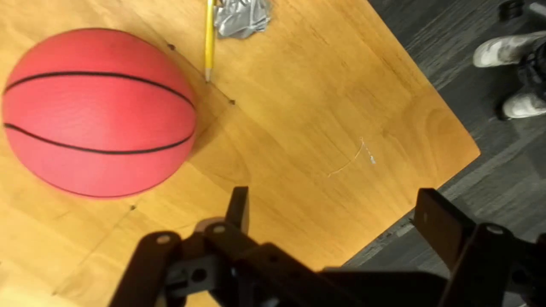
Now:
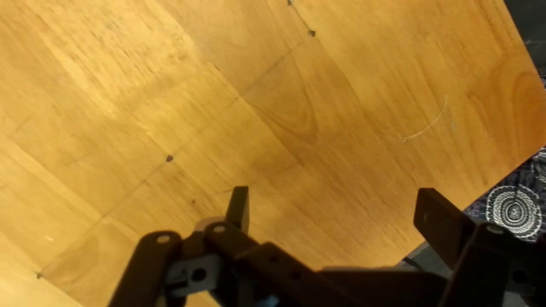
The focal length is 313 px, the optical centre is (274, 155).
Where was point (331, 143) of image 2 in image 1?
[264, 184]
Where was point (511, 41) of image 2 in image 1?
[418, 85]
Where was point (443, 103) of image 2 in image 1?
[361, 143]
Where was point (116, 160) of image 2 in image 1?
[92, 212]
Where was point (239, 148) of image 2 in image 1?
[187, 195]
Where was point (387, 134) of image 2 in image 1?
[312, 173]
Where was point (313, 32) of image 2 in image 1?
[233, 101]
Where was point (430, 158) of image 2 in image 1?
[355, 187]
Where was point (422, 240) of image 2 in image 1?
[357, 250]
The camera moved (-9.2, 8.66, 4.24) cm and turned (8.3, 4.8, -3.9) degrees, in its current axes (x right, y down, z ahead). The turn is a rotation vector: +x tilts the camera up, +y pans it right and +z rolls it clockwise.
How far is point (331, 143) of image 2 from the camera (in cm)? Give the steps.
Same point in image 1: (264, 184)
Lens distortion: small
Without the rotation = (264, 184) rotated by (-8.3, -4.8, 3.9) degrees = (233, 229)
Disparity in x = 233 - 331 = -98 px
Pixels from centre = 233 - 274 = -41 px
Depth = (focal length * move right - pixels from centre * move ahead) / disparity = (313 * (-9.2) - (-41) * 4.24) / (-98) = (-2879.6 - (-173.84)) / (-98) = -2705.76 / (-98) = 27.6 cm
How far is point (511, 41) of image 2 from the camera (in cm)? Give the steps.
Same point in image 1: (418, 85)
Lens distortion: small
Without the rotation = (418, 85) rotated by (-8.3, -4.8, 3.9) degrees = (388, 141)
Disparity in x = 388 - 511 = -123 px
Pixels from centre = 388 - 274 = 114 px
Depth = (focal length * move right - pixels from centre * move ahead) / disparity = (313 * (-9.2) - 114 * 4.24) / (-123) = (-2879.6 - 483.36) / (-123) = -3362.96 / (-123) = 27.3 cm
